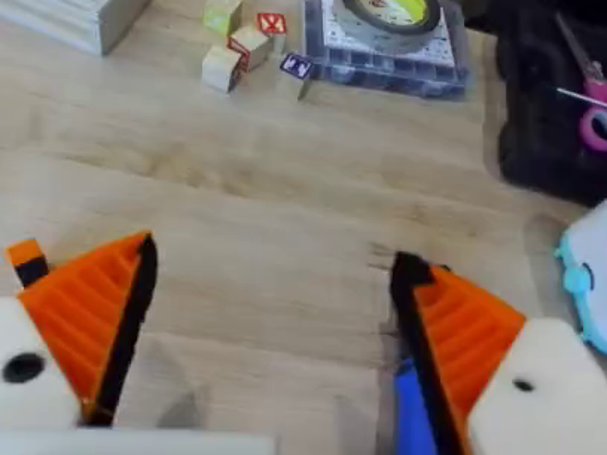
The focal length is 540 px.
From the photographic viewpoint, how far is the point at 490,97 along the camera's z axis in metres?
0.64

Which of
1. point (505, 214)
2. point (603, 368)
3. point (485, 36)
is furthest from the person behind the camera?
point (485, 36)

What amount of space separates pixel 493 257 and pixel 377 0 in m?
0.30

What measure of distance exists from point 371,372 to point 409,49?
1.132ft

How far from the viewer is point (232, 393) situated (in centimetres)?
40.7

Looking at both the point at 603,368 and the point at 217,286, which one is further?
the point at 603,368

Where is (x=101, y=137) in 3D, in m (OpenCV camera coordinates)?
(-0.184, -0.082, 0.485)

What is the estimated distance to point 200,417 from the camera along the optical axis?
0.39 m

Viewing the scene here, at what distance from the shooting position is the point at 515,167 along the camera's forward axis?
558 mm

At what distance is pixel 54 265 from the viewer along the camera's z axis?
16.44 inches

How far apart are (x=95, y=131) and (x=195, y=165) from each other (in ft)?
0.32

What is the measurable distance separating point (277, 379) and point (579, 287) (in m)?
0.28

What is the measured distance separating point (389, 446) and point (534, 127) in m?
0.33

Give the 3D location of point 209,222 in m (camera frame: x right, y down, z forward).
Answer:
(-0.083, -0.005, 0.471)

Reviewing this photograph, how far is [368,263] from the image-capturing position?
492 millimetres

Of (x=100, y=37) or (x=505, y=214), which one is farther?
(x=505, y=214)

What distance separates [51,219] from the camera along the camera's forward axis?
436mm

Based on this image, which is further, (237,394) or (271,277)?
(271,277)

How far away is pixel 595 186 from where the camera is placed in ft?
1.83

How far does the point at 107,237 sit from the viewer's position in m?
0.44

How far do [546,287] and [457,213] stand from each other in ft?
0.35

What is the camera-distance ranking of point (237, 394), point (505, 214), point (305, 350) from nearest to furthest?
point (237, 394), point (305, 350), point (505, 214)

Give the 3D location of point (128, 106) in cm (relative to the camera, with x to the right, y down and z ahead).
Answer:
(-16.7, -11.6, 51.0)
